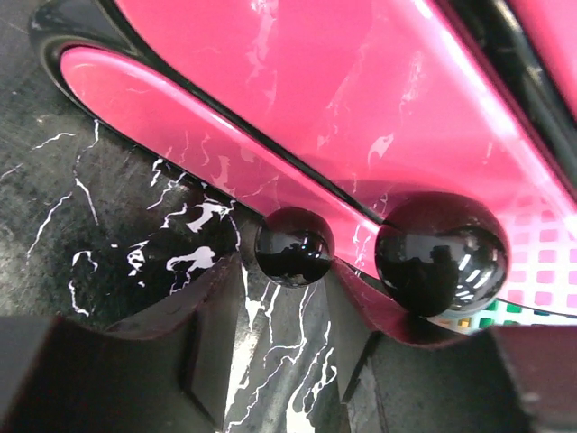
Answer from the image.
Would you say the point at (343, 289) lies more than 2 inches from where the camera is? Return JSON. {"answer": true}
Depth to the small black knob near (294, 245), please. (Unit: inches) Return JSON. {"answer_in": 4.6}
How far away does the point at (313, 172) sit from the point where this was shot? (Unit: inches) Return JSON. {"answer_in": 3.9}
